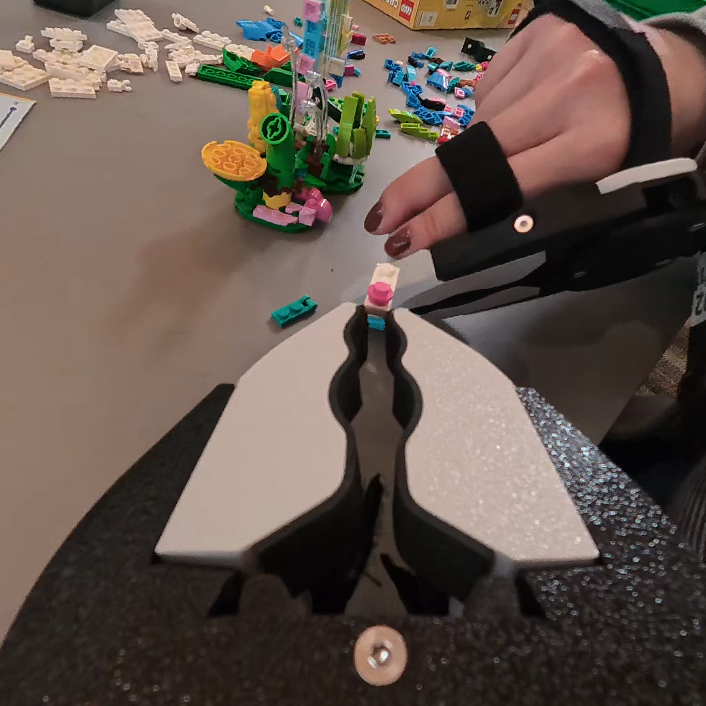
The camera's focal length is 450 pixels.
What's the depth of the teal plate located at x=294, y=310 in this frame (centimeters)? Answer: 21.4 cm
What's the depth of the partly built colourful model located at x=286, y=164 in this frame (centimeters)? Answer: 23.5 cm
What's the depth of pixel x=41, y=87 in this frame (centimeters)? Answer: 29.0 cm
